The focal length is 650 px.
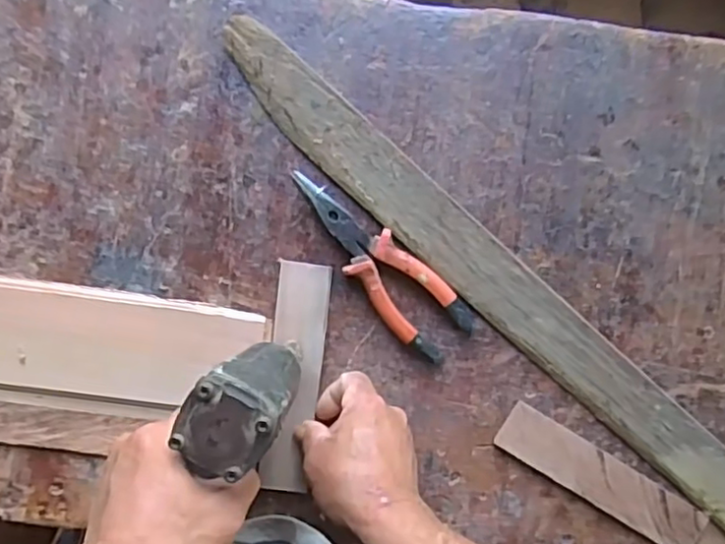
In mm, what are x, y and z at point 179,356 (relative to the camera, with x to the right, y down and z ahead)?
(-150, 70, 539)

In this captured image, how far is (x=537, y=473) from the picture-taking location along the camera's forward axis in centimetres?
53.6

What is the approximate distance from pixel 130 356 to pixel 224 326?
0.085 meters

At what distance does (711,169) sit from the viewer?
0.522 metres

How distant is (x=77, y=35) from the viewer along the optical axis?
545 mm

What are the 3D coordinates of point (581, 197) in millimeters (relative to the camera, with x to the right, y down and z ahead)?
(182, -62, 528)

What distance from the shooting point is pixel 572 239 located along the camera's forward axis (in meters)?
0.529

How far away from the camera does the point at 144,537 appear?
1.131 feet

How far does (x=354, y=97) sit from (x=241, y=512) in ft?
1.082

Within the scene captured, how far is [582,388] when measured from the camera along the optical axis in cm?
52.5

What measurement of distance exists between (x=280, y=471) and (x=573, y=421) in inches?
9.88

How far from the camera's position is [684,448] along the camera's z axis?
520mm

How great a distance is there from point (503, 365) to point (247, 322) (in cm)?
21.6

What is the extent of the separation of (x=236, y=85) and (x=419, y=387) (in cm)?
29.1

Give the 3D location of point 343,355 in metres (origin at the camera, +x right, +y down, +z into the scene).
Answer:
(-0.015, 0.070, 0.540)

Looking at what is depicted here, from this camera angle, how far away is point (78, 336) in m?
0.543

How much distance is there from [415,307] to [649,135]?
23.9 cm

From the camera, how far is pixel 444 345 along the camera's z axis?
0.536 metres
